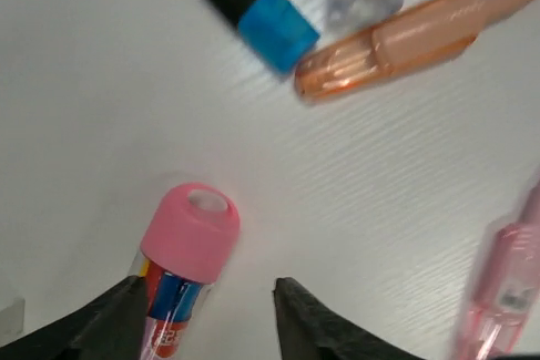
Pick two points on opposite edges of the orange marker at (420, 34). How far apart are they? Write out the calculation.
Actual span ≈ 2.7 cm
Edges: (410, 9), (434, 64)
Span in the image = sqrt((434 - 410)^2 + (64 - 9)^2) = 60 px
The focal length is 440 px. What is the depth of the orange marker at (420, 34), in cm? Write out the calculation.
Distance from the camera = focal length * actual span / span in the image = 440 * 2.7 / 60 = 19.8 cm
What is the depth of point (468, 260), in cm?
21.6
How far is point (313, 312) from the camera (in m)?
0.106
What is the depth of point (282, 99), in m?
0.214
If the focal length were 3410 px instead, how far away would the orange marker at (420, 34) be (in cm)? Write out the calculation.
Distance from the camera = focal length * actual span / span in the image = 3410 * 2.7 / 60 = 153.4 cm
